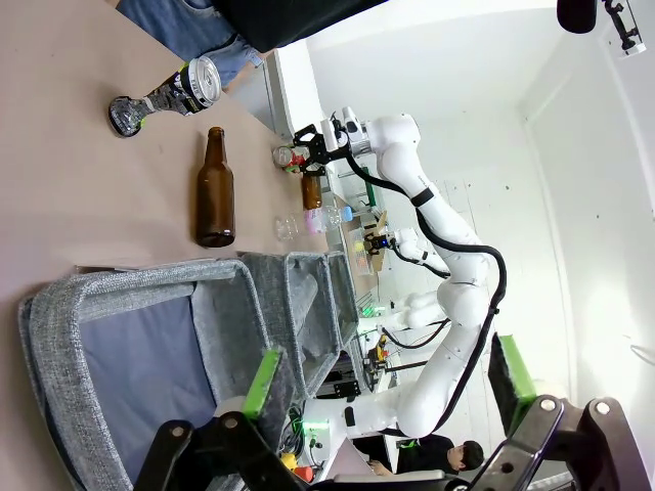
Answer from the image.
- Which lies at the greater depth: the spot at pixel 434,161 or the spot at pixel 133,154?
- the spot at pixel 434,161
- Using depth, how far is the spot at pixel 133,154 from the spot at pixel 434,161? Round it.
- 3.25m
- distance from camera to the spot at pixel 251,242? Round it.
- 0.67m
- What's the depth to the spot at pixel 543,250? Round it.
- 3.03m
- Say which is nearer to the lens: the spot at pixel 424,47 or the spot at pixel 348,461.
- the spot at pixel 348,461
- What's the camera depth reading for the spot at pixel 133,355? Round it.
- 0.33m
